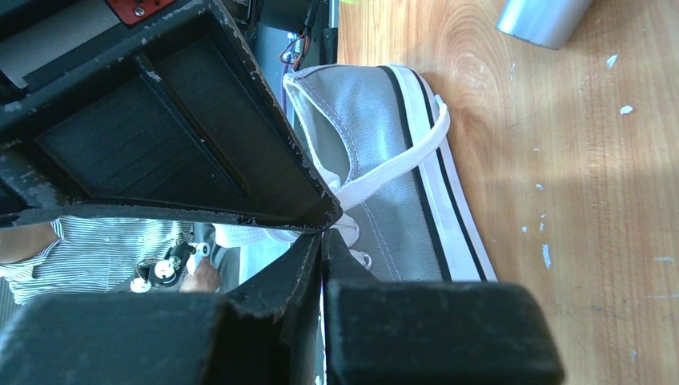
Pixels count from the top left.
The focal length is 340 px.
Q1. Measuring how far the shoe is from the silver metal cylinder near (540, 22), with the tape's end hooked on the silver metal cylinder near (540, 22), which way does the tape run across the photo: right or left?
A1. left

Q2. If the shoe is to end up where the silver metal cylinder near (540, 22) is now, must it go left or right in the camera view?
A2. right

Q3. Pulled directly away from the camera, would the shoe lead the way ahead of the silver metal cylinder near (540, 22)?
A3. yes

